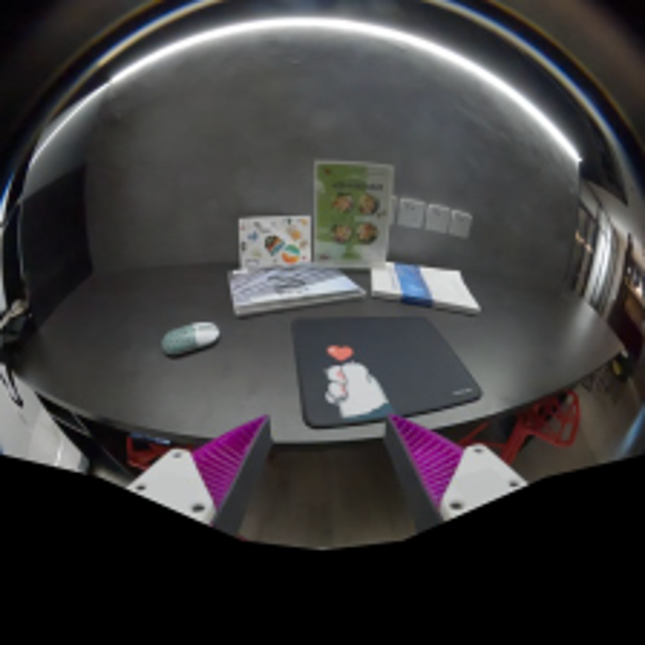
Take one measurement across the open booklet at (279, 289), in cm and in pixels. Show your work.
True span: about 30.5 cm
Endpoints: (231, 294), (354, 282)
Span in pixels = sqrt((354 - 231)^2 + (294 - 282)^2) = 124 px
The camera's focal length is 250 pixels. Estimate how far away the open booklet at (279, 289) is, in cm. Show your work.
Depth = focal length * true span / span in pixels = 250 * 30.5 / 124 = 61.5 cm
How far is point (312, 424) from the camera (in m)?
0.292
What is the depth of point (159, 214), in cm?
62.8
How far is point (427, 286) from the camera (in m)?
0.642
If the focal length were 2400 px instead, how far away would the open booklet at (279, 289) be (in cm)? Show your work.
Depth = focal length * true span / span in pixels = 2400 * 30.5 / 124 = 590.3 cm
